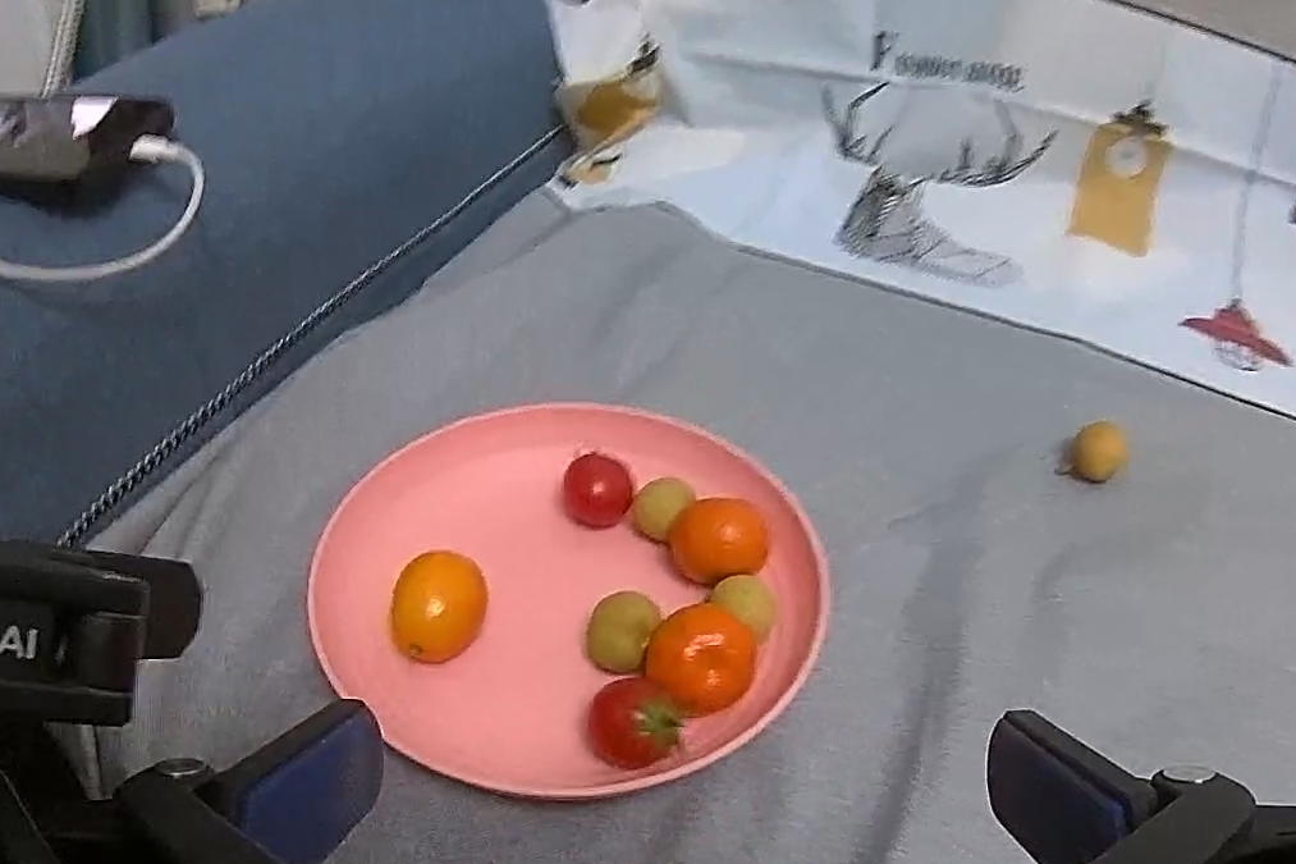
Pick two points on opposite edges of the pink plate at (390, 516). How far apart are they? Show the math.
Real size ~ 19.5 cm
Opposite edges: (306, 602), (830, 602)
Apparent size = 830 - 306 = 524 px
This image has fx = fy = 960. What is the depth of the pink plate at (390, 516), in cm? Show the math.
Depth = focal length * real size / apparent size = 960 * 19.5 / 524 = 35.7 cm
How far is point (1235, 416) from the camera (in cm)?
48.5
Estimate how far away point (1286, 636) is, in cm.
36.7
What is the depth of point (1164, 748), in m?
0.327
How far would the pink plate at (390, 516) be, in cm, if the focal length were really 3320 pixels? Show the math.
Depth = focal length * real size / apparent size = 3320 * 19.5 / 524 = 123.5 cm
